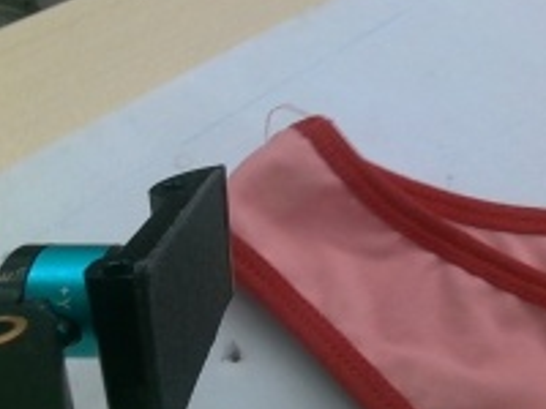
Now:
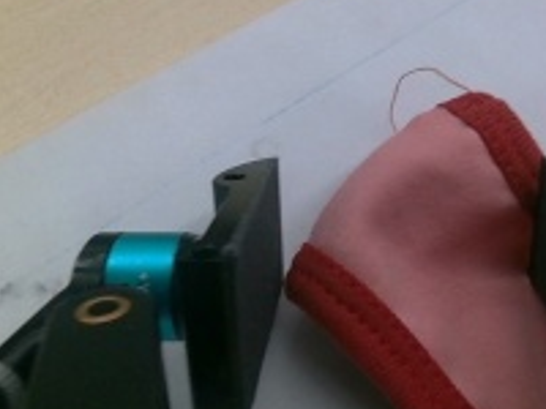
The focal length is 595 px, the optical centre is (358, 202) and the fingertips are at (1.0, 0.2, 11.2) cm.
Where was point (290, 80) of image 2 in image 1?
[200, 116]
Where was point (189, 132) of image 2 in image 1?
[131, 153]
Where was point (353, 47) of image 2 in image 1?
[242, 93]
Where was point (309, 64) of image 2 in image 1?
[213, 105]
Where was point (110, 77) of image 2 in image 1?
[67, 120]
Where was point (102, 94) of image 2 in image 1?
[62, 132]
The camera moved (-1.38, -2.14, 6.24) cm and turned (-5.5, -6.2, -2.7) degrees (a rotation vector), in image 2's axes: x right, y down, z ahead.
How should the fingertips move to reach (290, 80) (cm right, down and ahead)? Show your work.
Match in image 1: (200, 116)
Lens distortion: small
With the camera's turn undone = (200, 116) rotated by (5.5, 6.2, 2.7) degrees = (270, 53)
Shift in y = 53 − 80 = -27 px
Pixels from centre = 53 − 202 = -149 px
Depth = (focal length × move down − pixels from centre × move ahead) / shift = (595 × (-2.14) − (-149) × 6.24) / (-27) = (-1273.3 − (-929.76)) / (-27) = -343.54 / (-27) = 12.7 cm
Right of the camera = (x − centre x) × depth / focal length = (290 − 358) × 12.7 / 595 = -1.5 cm
Down from the camera = (y − centre y) × depth / focal length = (80 − 202) × 12.7 / 595 = -2.6 cm
From the fingertips = (right, down, depth) − fingertips = (-1.5, -2.6, 12.7) − (1.0, 0.2, 11.2) = (-2.5, -2.8, 1.5) cm
Is that point where the fingertips would close? no
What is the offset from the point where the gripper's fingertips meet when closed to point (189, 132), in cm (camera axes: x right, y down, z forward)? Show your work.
Match in image 1: (131, 153)
Lens distortion: small
With the camera's turn undone = (131, 153) rotated by (5.5, 6.2, 2.7) degrees = (203, 89)
Shift in y = 89 − 132 = -43 px
Pixels from centre = 89 − 202 = -113 px
Depth = (focal length × move down − pixels from centre × move ahead) / shift = (595 × (-2.14) − (-113) × 6.24) / (-43) = (-1273.3 − (-705.12)) / (-43) = -568.18 / (-43) = 13.2 cm
Right of the camera = (x − centre x) × depth / focal length = (189 − 358) × 13.2 / 595 = -3.7 cm
Down from the camera = (y − centre y) × depth / focal length = (132 − 202) × 13.2 / 595 = -1.6 cm
From the fingertips = (right, down, depth) − fingertips = (-3.7, -1.6, 13.2) − (1.0, 0.2, 11.2) = (-4.7, -1.8, 2.0) cm
Is that point where the fingertips would close? no
